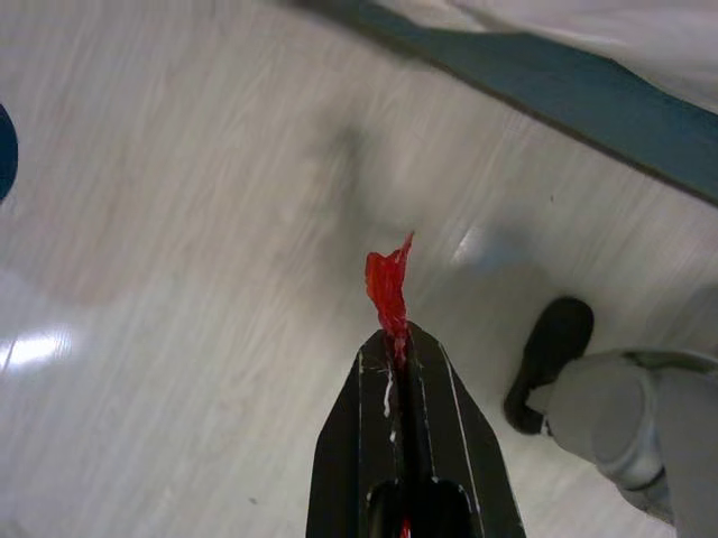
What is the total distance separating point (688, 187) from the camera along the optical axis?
55.5cm

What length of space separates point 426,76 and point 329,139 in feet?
0.511

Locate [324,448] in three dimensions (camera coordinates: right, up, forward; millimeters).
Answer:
(-6, -29, 74)

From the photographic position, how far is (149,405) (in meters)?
0.763

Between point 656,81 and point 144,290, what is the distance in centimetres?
72.6

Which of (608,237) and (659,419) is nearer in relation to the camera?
(659,419)

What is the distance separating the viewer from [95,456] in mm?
806

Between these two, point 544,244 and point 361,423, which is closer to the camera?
point 361,423

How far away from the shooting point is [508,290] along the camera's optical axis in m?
0.605

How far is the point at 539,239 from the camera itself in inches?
23.44

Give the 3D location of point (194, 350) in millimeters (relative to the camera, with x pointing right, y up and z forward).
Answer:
(-270, -131, 728)

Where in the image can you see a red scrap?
[388, 286]

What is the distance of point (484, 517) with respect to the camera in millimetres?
62

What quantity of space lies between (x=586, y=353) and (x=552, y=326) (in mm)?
59

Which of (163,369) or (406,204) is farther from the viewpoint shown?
(163,369)

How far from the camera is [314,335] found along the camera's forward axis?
0.663 metres

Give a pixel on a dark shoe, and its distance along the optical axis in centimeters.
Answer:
[549,353], 58.4 centimeters

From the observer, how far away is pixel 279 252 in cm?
67.0

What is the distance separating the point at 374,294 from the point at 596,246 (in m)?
0.565
